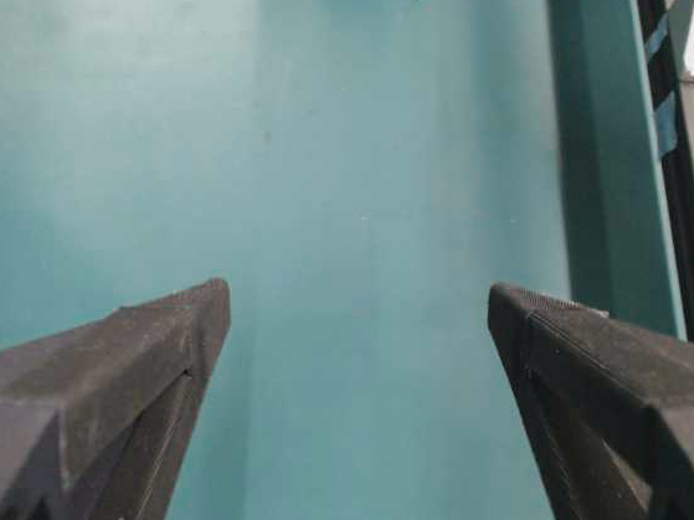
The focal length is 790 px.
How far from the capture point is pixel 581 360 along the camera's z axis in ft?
0.383

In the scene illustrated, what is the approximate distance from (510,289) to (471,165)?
0.124 metres

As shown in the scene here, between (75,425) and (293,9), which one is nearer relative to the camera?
(75,425)

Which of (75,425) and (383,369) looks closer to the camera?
(75,425)

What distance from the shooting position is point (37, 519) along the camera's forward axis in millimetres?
87

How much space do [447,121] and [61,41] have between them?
0.142 metres

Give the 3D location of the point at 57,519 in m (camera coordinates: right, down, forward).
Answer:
(-0.034, 0.030, 0.091)

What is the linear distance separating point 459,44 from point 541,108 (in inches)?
1.55

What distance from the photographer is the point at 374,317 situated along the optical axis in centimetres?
24.8

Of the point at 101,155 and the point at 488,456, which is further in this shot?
the point at 101,155

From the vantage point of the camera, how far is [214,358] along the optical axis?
15.9cm

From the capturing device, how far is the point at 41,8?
11.39 inches

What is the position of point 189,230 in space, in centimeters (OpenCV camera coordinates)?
(-5.1, -1.0, 25.6)

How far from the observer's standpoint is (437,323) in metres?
0.248

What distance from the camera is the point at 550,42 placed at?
0.973 feet

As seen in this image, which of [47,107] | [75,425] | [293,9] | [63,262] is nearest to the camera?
[75,425]

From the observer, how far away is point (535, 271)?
0.257 meters

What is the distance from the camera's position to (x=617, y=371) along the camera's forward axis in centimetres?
10.7

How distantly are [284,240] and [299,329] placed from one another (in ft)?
0.102

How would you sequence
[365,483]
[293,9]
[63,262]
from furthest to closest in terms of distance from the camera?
[293,9]
[63,262]
[365,483]

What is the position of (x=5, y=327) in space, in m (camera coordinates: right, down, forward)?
(-0.104, 0.020, 0.239)

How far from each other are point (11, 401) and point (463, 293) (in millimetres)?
178

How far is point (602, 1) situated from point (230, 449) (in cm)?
21.8
